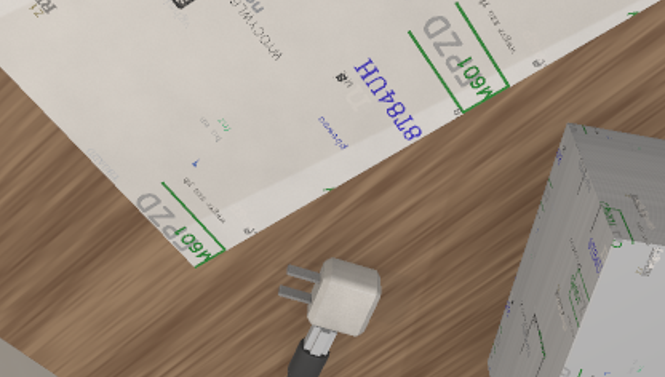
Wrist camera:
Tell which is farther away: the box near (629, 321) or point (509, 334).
Point (509, 334)
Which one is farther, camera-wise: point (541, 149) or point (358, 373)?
Point (358, 373)
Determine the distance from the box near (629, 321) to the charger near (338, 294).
13.8 cm
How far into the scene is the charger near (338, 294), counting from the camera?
41.5 cm
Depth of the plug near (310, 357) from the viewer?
44.3 cm
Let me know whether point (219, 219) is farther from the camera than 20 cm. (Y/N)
Y
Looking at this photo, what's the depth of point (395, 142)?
39.7 cm
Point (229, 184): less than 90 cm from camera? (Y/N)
Y
